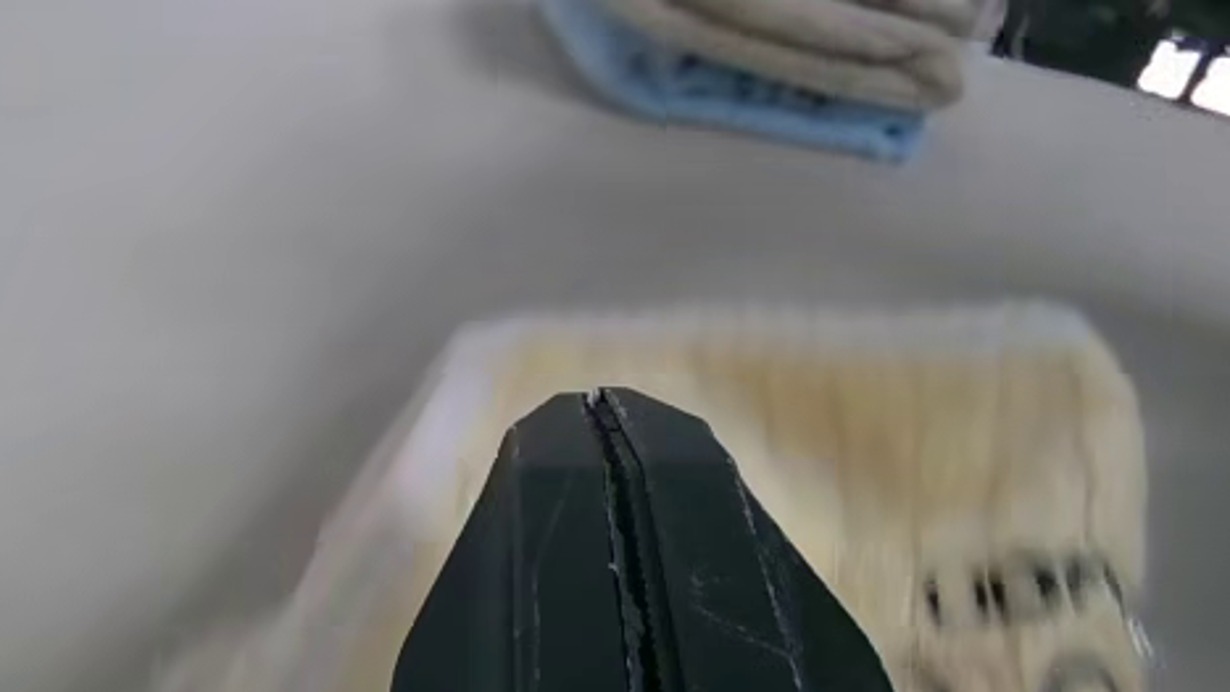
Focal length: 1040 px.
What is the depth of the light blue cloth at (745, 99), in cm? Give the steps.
Real span: about 14.7 cm
Endpoints: (542, 8), (880, 160)
Span in the image = sqrt((880 - 542)^2 + (160 - 8)^2) = 371 px
Depth = focal length * real span / span in the image = 1040 * 14.7 / 371 = 41.2 cm
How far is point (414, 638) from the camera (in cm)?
6.4
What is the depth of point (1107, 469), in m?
0.152
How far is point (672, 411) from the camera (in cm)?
8.8
